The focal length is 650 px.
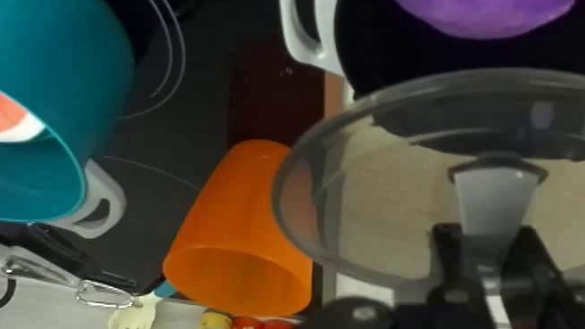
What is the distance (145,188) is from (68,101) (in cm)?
17.9

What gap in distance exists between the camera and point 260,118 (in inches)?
14.42

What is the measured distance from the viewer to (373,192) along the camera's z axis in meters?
0.157

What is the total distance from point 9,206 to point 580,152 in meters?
0.287

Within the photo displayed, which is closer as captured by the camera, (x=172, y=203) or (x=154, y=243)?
(x=172, y=203)

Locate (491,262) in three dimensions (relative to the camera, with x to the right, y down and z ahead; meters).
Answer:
(0.049, 0.024, 0.157)

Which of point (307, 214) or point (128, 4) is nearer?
point (307, 214)

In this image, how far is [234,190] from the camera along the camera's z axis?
34.9cm

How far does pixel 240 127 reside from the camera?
377mm

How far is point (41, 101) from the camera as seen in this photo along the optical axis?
0.262 m

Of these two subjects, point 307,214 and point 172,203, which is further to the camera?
point 172,203

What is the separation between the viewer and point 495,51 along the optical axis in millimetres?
238

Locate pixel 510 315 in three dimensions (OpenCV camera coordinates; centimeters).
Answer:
(5.2, 3.6, 15.1)

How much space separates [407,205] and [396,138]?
0.085 feet

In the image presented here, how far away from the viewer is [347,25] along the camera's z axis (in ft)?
0.688

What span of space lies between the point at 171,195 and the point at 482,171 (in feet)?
1.096

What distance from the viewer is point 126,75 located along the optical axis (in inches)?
12.69

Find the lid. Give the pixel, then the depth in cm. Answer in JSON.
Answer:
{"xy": [490, 135], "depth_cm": 13.5}

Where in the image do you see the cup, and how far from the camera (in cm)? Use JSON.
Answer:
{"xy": [246, 227], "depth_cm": 32.7}
